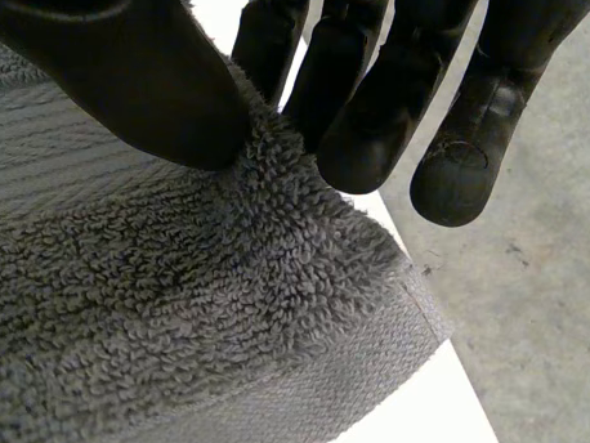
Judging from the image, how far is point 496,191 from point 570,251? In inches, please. about 3.7 inches
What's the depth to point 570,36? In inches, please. about 19.7 inches
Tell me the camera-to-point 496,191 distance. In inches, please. about 21.4 inches
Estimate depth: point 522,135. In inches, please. about 20.7 inches
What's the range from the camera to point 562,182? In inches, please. about 20.3 inches
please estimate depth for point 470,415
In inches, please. about 20.7 inches
